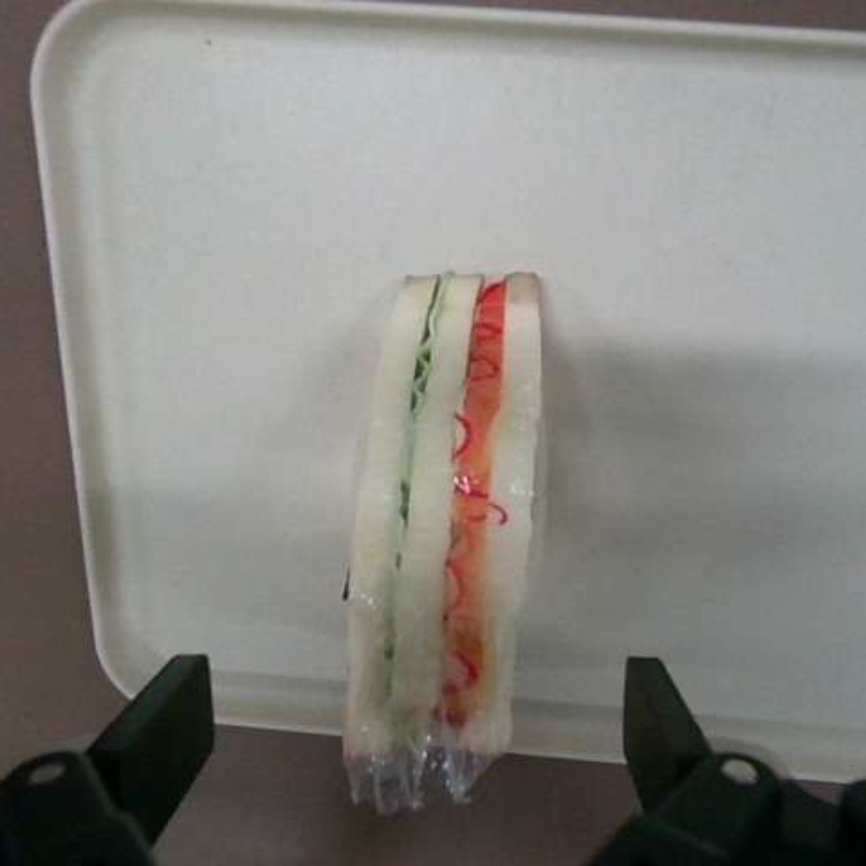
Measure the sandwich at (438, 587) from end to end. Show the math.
True span ≈ 16.1 cm
Opposite edges: (416, 805), (472, 274)
Span in the image = √((472 − 416)² + (805 − 274)²) = 534 px
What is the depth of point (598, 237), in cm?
23.2
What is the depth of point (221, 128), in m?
0.229
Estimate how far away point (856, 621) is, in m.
0.271
